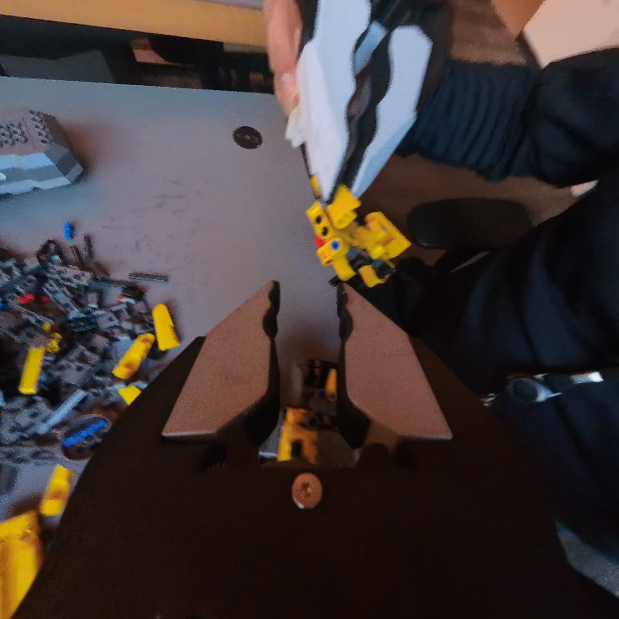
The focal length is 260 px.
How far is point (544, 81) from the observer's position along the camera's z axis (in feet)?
0.873

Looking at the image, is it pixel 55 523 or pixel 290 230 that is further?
pixel 290 230

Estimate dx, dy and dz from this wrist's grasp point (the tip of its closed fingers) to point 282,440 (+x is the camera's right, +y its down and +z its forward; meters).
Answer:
(-0.017, 0.101, 0.017)

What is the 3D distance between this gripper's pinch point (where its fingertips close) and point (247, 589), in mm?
127

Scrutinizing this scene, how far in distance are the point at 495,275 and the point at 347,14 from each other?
10.46 inches

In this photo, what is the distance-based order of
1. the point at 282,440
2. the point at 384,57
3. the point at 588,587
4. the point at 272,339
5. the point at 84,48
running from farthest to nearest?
the point at 84,48 → the point at 588,587 → the point at 282,440 → the point at 384,57 → the point at 272,339

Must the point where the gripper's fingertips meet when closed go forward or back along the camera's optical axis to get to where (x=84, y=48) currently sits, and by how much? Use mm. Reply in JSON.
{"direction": "forward", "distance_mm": 131}

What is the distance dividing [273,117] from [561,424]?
0.441 m

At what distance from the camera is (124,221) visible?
0.252 metres

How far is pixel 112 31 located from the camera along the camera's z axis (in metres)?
0.272

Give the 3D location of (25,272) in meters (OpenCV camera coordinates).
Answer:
(-0.232, -0.030, 0.212)

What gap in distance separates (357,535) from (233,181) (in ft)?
1.060

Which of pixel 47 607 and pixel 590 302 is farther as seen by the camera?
pixel 590 302

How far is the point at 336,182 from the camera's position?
0.124 m

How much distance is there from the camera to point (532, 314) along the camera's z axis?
23.1 centimetres

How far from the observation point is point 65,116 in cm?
27.1

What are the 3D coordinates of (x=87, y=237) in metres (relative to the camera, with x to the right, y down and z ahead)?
(-0.200, -0.065, 0.234)

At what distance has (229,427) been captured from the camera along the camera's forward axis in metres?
0.065

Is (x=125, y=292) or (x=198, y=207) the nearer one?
(x=125, y=292)

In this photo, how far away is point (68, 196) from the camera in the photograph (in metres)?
0.247

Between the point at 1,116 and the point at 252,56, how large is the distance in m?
0.270

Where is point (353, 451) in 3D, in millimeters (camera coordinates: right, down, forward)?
(33, 105, 191)

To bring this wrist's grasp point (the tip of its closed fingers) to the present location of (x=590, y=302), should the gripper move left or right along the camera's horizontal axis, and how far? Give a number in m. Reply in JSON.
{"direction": "right", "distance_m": 0.219}

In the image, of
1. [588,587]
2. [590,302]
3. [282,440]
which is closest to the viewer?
[282,440]

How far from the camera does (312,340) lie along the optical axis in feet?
0.847

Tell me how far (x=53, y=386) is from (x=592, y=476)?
41.8 centimetres
